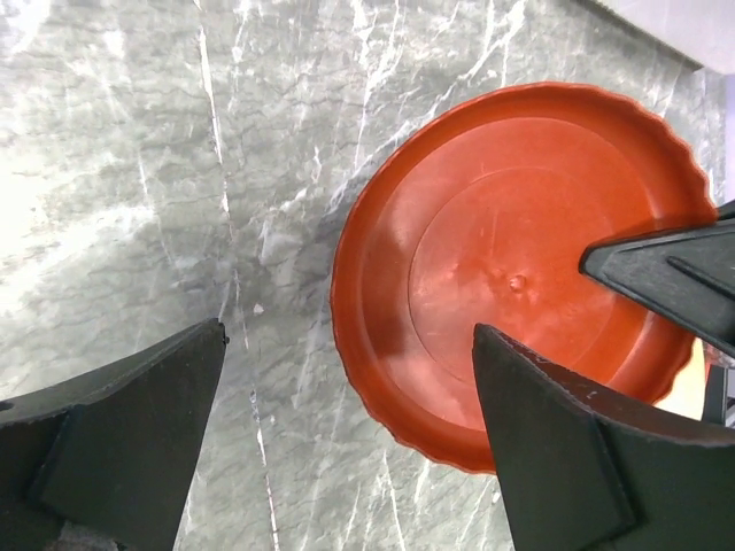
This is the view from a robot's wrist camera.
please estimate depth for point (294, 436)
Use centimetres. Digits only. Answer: 25.1
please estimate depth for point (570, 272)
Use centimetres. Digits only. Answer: 21.4
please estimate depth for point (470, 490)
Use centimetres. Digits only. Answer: 32.9
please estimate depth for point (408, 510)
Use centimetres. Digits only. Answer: 29.9
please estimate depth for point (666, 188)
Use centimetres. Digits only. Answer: 20.2
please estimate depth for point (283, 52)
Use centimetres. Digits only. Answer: 23.4
